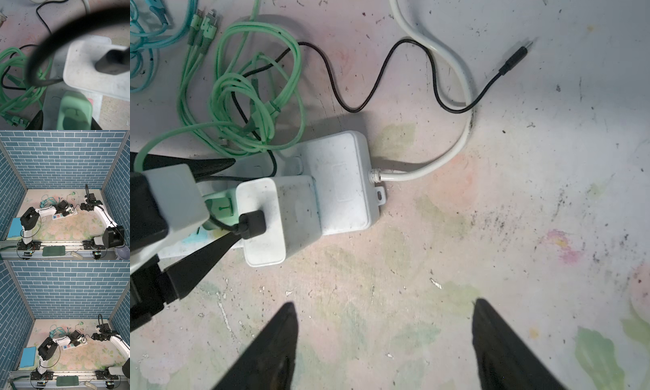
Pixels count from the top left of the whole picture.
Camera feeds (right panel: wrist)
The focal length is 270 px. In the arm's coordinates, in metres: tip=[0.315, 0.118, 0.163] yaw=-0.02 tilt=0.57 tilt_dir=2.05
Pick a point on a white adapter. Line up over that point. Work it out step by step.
White adapter: at (277, 220)
Going straight down, the gripper lands at: (428, 225)
Offset right in the picture ≈ -0.091 m
Offset up in the picture ≈ 0.014 m
Picture right, in the arm's axes = (cos(yaw), sin(yaw)) = (cos(-0.02), sin(-0.02)) = (1.000, -0.020)
Picture up, in the arm's axes = (-sin(yaw), cos(yaw)) = (0.020, 1.000)
Move = offset right * picture right + offset up * picture up = -0.091 * (1.000, -0.020) + 0.014 * (0.020, 1.000) = (-0.091, 0.016) m
Goal = tip + move = (0.315, 0.118) + (-0.091, 0.016) = (0.224, 0.134) m
Distance to move = sqrt((-0.091)^2 + 0.016^2) = 0.092 m
Lined up already (within 0.02 m)? 0.092 >= 0.02, so no
